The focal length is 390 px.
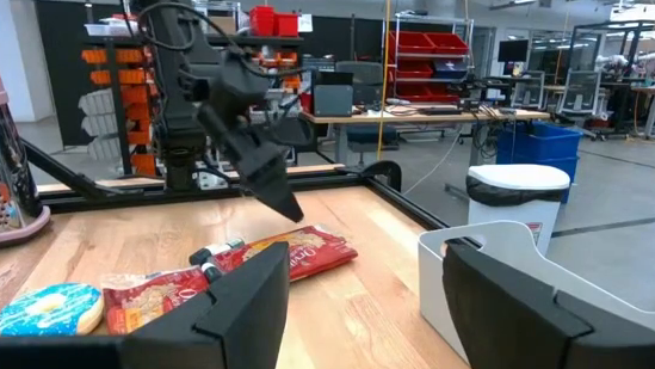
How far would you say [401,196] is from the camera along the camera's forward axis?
708 millimetres

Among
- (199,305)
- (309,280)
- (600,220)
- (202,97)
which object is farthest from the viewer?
(600,220)

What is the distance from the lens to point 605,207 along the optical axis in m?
2.89

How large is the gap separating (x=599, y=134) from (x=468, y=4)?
7.826 ft

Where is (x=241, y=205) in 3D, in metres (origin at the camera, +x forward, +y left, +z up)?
(0.683, 0.151, -0.038)

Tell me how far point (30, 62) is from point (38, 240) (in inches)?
175.16

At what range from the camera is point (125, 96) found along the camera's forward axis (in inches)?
92.32

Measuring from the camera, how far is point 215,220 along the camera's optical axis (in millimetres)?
618

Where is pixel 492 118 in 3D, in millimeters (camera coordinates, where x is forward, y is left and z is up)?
(2527, -1070, 425)

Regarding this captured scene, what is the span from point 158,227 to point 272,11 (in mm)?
1819

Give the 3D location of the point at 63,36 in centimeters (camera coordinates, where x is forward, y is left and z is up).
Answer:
(331.9, 224.9, 126.1)

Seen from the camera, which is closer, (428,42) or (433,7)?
(428,42)

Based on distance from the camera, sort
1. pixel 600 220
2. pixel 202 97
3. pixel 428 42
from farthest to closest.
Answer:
pixel 428 42
pixel 600 220
pixel 202 97

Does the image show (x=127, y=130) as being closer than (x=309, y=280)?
No

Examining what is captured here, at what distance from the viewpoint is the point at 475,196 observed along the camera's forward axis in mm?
1698

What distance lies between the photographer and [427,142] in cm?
470.3

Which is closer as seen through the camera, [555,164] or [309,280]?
[309,280]

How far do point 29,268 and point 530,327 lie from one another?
57.2 centimetres

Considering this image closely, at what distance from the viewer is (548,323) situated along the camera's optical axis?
0.206 ft

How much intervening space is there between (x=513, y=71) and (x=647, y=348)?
526.1 centimetres

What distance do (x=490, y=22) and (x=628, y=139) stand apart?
7.992 feet

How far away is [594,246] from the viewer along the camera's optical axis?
2.27 meters

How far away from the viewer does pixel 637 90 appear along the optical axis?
4.69m
